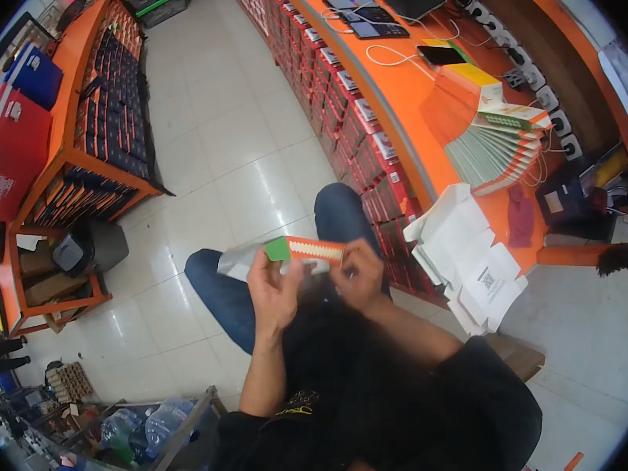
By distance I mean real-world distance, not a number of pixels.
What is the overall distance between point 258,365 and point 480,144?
53.8 centimetres

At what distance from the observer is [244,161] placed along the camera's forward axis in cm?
125.3

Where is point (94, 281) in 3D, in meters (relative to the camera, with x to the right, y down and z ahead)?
(-1.400, 0.285, 1.032)

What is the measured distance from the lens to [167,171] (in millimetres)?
1223

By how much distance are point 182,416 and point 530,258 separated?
65.46 inches

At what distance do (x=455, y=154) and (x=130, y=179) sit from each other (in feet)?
4.41

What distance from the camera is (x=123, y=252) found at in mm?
1187

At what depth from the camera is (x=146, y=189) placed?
1079 mm

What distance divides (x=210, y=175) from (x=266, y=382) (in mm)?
1189

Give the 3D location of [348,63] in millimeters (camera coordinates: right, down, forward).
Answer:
(89, -433, 491)

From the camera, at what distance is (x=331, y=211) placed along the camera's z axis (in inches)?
23.32

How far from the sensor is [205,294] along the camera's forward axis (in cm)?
55.3

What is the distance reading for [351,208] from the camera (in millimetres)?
606

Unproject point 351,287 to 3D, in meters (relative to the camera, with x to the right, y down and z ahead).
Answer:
(0.059, 0.082, 0.371)

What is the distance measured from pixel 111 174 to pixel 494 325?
4.898 feet

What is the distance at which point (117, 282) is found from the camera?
1160 millimetres

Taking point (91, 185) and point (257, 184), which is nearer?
point (91, 185)

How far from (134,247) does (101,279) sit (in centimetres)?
37.9

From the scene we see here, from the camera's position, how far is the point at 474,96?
29.3cm
